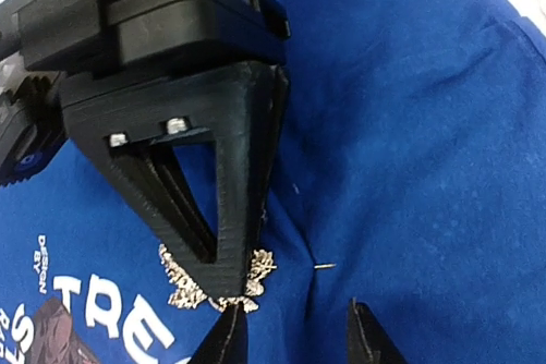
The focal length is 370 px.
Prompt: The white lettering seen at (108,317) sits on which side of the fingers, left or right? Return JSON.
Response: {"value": "left"}

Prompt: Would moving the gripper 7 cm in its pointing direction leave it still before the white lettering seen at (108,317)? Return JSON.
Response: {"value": false}

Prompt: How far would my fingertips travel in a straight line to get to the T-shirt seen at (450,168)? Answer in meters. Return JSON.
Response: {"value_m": 0.070}

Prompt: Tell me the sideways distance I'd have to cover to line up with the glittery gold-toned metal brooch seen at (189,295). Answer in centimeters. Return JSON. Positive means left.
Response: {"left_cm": 4.5}

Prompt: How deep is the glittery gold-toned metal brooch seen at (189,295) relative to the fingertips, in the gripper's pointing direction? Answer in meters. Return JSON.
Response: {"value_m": 0.037}

